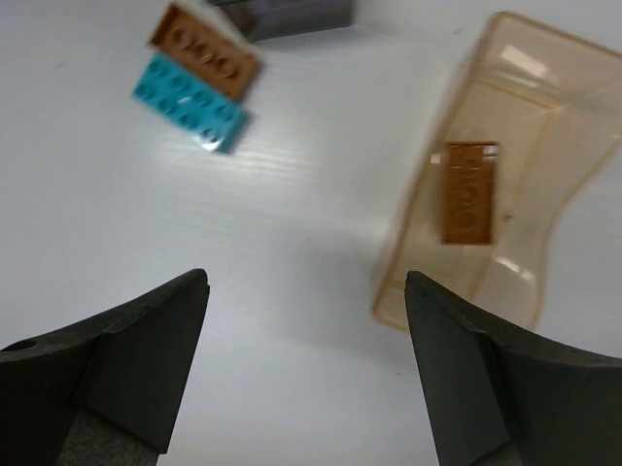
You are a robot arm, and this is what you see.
Prompt: To start with the rightmost of the two items in the image, which should the arm pick up, the orange-brown brick at (205, 50) or the orange-brown lego at (471, 190)?
1) the orange-brown lego
2) the orange-brown brick
Response: 1)

Prompt: If the orange-brown lego at (471, 190) tows the teal brick at (190, 102) behind it, which way is the pair heading in the image, right or left?
1) left
2) right
Response: 2)

Prompt: In a Cartesian frame with y pointing up over the image, would subtracting the y of the teal brick at (190, 102) from the y of the orange-brown lego at (471, 190) give a negative or positive number?
1) negative
2) positive
Response: 1)

